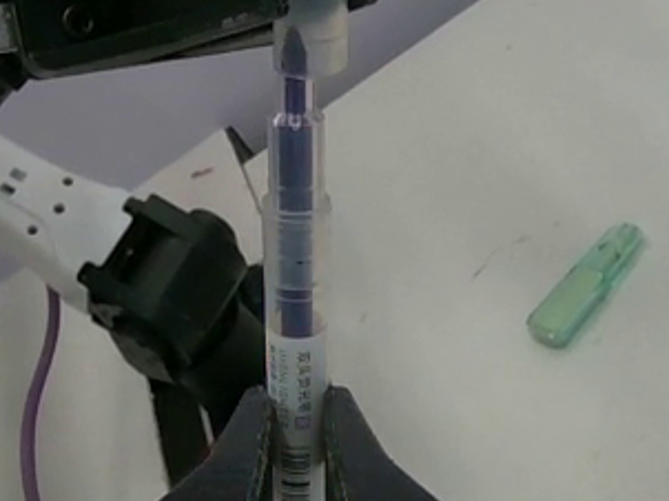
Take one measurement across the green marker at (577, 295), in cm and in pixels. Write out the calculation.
Physical size ≈ 8.7 cm
Endpoints: (539, 340), (637, 226)
Size in the image = √((637 - 539)² + (340 - 226)²) = 150 px
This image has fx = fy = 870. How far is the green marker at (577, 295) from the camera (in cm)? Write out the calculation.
Distance from the camera = focal length · physical size / size in the image = 870 · 8.7 / 150 = 50.5 cm
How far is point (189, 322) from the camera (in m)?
0.48
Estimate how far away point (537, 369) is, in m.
0.48
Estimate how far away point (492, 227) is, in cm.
55.9
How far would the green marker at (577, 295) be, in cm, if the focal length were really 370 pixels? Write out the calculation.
Distance from the camera = focal length · physical size / size in the image = 370 · 8.7 / 150 = 21.5 cm
